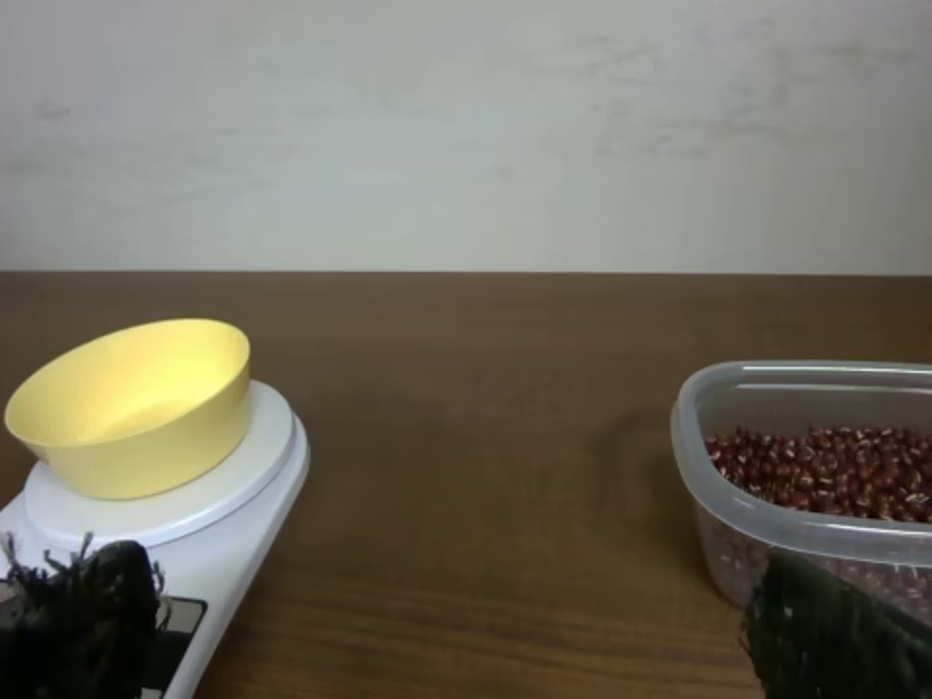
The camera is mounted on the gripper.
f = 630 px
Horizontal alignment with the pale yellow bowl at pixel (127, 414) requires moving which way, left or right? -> left
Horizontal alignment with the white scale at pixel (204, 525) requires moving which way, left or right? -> left
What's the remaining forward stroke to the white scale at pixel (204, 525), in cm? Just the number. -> 16.9
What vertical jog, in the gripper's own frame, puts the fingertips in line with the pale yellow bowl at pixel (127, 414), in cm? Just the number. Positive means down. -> 11.8
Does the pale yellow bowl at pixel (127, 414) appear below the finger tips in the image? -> no
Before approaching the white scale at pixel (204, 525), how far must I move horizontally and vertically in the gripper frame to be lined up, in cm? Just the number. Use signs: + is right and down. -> (-12.5, 13.4)
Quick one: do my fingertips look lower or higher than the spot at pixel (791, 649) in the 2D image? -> higher
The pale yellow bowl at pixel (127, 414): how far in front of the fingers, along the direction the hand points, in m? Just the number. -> 0.247
